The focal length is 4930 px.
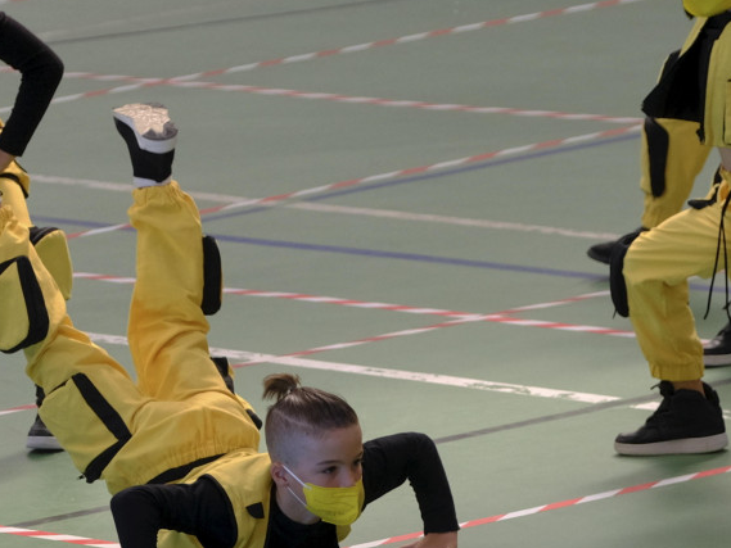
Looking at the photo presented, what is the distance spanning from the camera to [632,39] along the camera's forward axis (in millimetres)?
25947

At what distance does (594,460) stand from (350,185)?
22.9ft

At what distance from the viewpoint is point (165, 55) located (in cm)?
2700

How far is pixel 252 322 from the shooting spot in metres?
17.8

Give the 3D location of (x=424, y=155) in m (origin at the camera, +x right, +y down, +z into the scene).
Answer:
(0.27, -0.53, 22.18)

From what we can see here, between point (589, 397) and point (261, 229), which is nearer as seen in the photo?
point (589, 397)

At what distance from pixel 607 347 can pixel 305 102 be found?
26.0 feet

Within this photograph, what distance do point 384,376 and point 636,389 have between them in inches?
37.8

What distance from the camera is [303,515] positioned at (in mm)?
12421

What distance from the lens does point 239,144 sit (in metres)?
23.1

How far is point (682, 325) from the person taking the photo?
14.7 metres

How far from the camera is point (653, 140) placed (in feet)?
55.1

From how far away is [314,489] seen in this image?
12.1 metres

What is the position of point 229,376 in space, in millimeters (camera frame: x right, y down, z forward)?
(-388, 293, 14039)

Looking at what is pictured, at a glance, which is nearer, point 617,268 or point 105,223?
point 617,268

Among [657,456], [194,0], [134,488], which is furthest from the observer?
[194,0]

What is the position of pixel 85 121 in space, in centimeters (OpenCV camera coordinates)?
(-139, -76, 2450)

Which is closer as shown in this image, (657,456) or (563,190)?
(657,456)

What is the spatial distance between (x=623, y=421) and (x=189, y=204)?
171 centimetres

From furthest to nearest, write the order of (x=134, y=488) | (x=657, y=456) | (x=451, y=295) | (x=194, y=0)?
(x=194, y=0) > (x=451, y=295) > (x=657, y=456) > (x=134, y=488)

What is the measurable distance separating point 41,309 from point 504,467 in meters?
1.50

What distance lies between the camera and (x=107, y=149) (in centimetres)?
2343

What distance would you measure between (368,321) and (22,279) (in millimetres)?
3707
